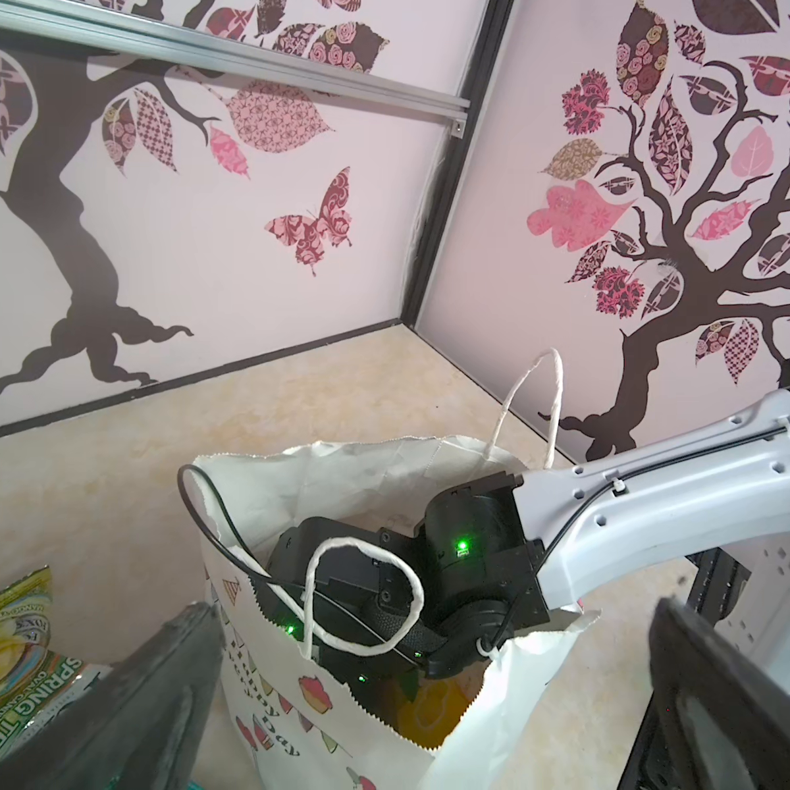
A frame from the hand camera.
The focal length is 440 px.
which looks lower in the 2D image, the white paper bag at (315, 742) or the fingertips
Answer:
The white paper bag at (315, 742) is lower in the 2D image.
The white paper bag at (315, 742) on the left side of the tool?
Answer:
Yes
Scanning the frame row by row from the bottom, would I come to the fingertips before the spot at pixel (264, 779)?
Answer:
No.
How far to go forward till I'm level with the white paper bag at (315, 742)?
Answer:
Around 3.1 in to go.
